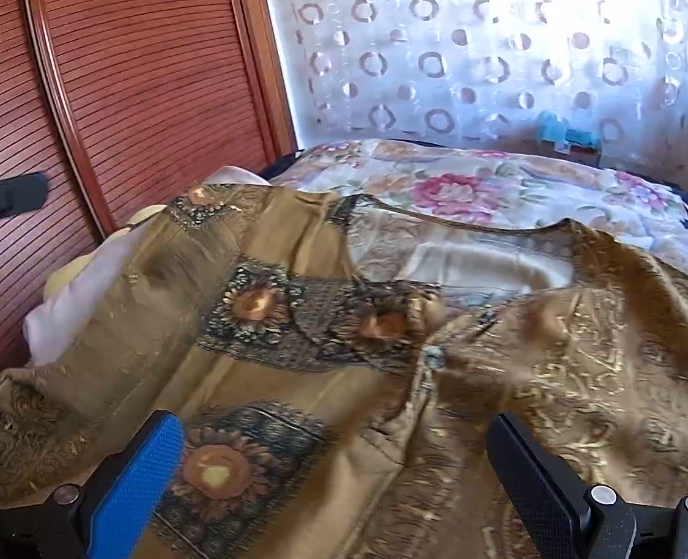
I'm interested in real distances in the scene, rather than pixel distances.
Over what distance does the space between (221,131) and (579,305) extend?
1.097 metres

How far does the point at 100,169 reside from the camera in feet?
2.362

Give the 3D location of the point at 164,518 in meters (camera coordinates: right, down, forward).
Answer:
(-0.088, 0.115, 0.142)

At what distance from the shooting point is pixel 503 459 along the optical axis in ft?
0.289

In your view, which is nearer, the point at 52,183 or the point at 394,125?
the point at 52,183

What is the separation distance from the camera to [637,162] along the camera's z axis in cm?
141.5

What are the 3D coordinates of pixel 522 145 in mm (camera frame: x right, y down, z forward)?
(903, -691, 1687)

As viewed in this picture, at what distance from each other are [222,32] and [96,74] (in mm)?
463

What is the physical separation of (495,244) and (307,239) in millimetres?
145

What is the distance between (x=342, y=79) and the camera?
1.884 meters

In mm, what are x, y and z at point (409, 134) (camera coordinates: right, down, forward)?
(353, -788, 1922)

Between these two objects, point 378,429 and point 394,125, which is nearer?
point 378,429

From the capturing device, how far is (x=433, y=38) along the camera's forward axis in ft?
5.108

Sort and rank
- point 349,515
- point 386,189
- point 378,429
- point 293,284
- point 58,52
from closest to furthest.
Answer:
point 349,515 < point 378,429 < point 293,284 < point 58,52 < point 386,189

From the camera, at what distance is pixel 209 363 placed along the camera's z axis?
235 millimetres

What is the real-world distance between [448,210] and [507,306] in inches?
27.60

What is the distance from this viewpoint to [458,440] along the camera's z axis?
0.477 ft

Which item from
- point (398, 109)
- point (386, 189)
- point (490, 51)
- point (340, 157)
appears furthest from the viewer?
point (398, 109)

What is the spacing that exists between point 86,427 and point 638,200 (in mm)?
1260

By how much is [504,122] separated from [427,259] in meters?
1.756

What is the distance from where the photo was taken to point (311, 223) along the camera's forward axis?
31.2 centimetres

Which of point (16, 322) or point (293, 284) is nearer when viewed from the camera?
point (293, 284)

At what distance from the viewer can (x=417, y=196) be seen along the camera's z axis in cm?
94.3
